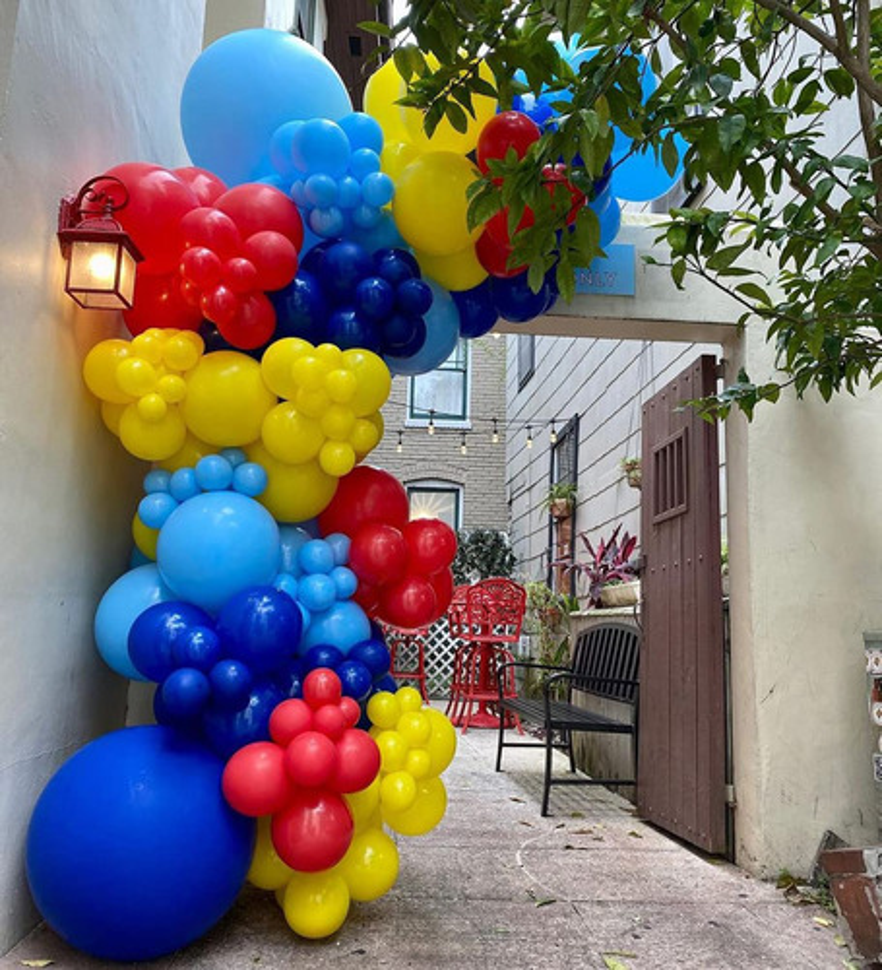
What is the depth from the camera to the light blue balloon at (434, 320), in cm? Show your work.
Edge pixels: (441, 287), (394, 376)
Real size across the view ≈ 37.1 cm
Size in pixels = √((441 - 394)² + (376 - 287)²) = 101 px
Focal length ≈ 810 px
Distance from the camera = focal length × real size / size in pixels = 810 × 37.1 / 101 = 297.5 cm
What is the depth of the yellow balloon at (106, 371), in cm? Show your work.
Edge pixels: (110, 339), (110, 403)
Real size across the view ≈ 20.8 cm
Size in pixels = 403 - 339 = 64 px
Distance from the camera = focal length × real size / size in pixels = 810 × 20.8 / 64 = 263.2 cm
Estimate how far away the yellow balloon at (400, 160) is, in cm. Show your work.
Edge pixels: (408, 143), (383, 172)
Real size across the view ≈ 13.5 cm
Size in pixels = √((408 - 383)² + (172 - 143)²) = 38 px
Distance from the camera = focal length × real size / size in pixels = 810 × 13.5 / 38 = 287.8 cm
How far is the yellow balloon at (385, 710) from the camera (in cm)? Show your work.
Edge pixels: (383, 691), (383, 729)
Real size across the view ≈ 12.3 cm
Size in pixels = 729 - 691 = 38 px
Distance from the camera = focal length × real size / size in pixels = 810 × 12.3 / 38 = 262.2 cm
